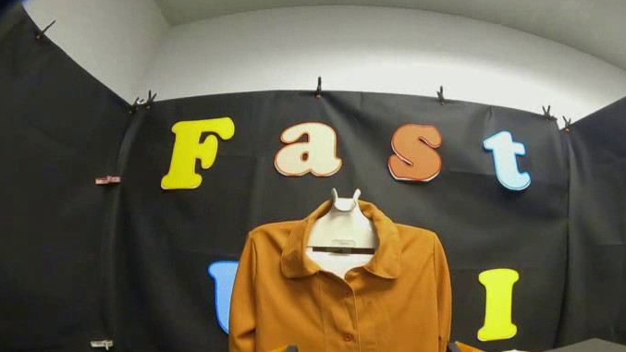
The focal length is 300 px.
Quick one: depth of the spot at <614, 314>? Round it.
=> The spot at <614, 314> sits about 57 centimeters away.
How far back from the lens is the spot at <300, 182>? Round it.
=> Around 105 centimeters.
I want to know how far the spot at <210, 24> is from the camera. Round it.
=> 194 centimeters.
